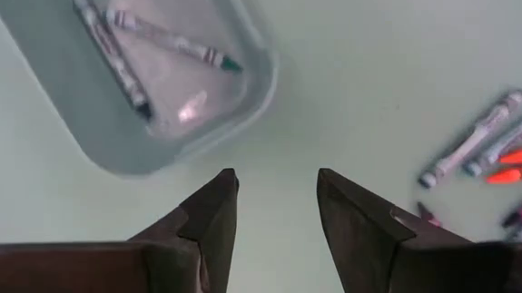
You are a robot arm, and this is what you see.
- the orange crayon at (512,175) side relative to gripper (left/right): right
- TCP to the orange crayon at (512,175) along tool axis: 68 mm
